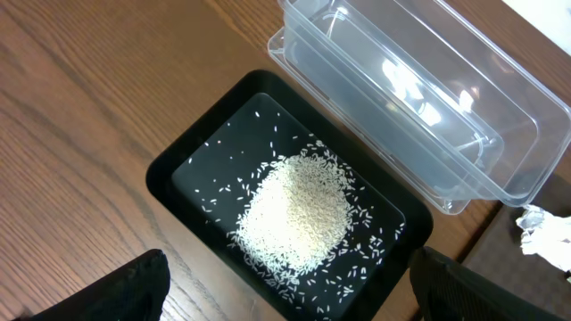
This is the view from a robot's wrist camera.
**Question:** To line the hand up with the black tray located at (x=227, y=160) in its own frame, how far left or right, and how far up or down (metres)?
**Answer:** 0.071 m left, 0.078 m down

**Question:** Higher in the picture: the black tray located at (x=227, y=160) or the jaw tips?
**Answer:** The black tray located at (x=227, y=160)

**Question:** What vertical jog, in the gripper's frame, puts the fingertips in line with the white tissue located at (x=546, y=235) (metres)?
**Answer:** 0.157 m down

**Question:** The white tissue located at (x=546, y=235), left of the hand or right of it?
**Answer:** Right

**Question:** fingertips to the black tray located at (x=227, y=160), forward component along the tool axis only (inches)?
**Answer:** Roughly 9.3 in

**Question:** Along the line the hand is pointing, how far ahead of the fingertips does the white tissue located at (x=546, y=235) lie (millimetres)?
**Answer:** Roughly 197 mm

